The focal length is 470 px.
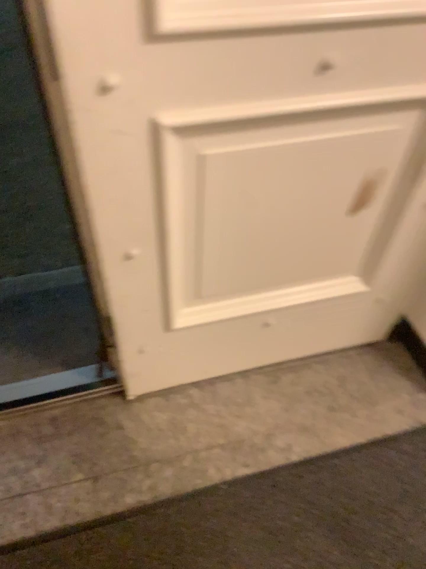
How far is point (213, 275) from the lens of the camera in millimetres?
1110

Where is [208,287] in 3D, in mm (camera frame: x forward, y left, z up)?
(1139, 9, -20)

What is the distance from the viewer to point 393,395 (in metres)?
1.45

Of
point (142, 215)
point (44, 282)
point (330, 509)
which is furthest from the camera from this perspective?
point (44, 282)

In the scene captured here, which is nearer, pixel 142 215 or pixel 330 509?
pixel 142 215

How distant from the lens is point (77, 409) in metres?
1.37

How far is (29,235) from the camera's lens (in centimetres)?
206

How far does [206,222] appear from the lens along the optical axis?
3.20ft

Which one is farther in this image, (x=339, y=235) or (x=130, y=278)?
(x=339, y=235)

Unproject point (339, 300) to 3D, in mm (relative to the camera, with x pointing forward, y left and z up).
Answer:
(1328, -364, -61)

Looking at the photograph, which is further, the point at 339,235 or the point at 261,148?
the point at 339,235

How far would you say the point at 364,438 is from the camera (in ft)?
4.42

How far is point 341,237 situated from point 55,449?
96 centimetres

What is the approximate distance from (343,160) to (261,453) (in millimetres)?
825

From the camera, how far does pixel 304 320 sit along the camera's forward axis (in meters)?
1.37

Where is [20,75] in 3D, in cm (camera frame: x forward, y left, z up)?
(309, 128, 135)

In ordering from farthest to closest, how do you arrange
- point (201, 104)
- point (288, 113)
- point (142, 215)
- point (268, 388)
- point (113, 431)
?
point (268, 388), point (113, 431), point (142, 215), point (288, 113), point (201, 104)

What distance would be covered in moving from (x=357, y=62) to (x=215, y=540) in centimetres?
110

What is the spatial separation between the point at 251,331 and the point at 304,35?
0.81 metres

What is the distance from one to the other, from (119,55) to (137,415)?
39.7 inches

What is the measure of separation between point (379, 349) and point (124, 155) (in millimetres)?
1141

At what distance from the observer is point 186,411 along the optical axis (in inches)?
54.5

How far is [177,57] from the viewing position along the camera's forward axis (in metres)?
0.69
